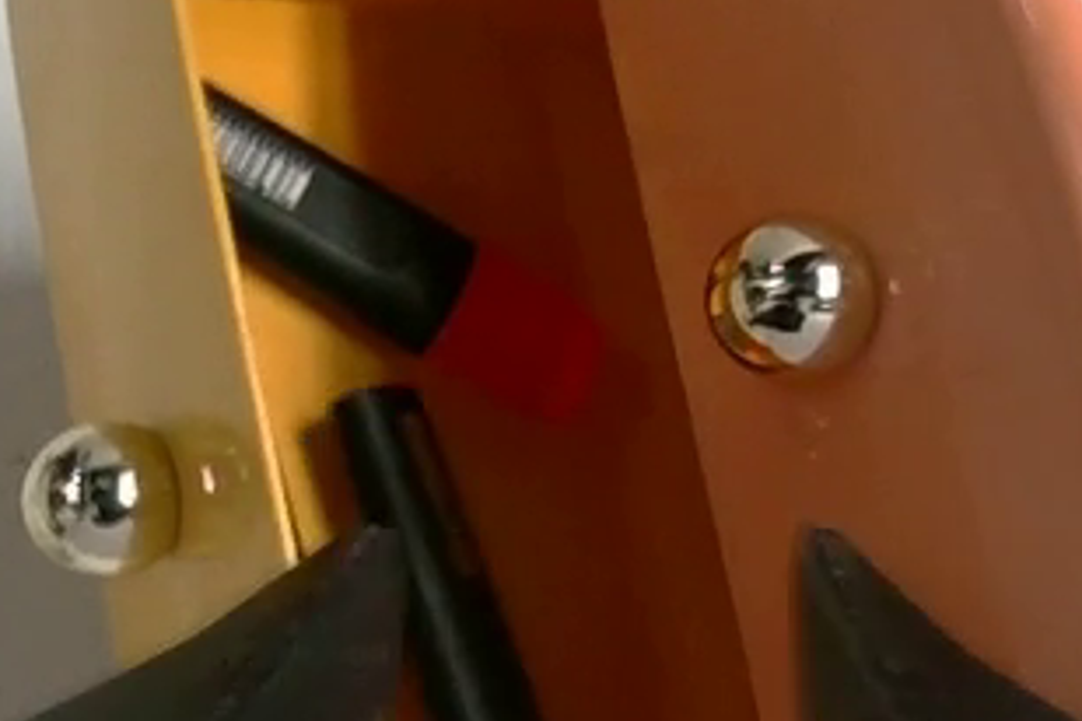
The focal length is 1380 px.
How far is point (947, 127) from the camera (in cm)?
17.5
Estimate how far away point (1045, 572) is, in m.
0.166
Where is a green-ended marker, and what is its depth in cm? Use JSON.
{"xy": [481, 701], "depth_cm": 24.9}
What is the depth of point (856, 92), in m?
0.185
